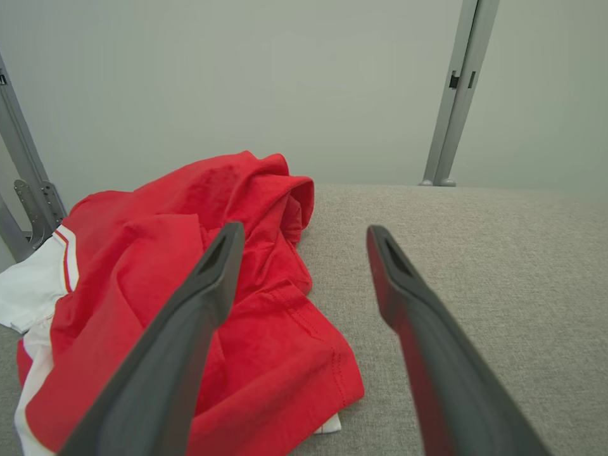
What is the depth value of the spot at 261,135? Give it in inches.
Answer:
approx. 24.9 inches
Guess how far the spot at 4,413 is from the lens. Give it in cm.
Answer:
approx. 17.6 centimetres
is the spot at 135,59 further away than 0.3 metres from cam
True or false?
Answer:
true
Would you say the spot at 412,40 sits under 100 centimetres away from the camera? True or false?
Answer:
true
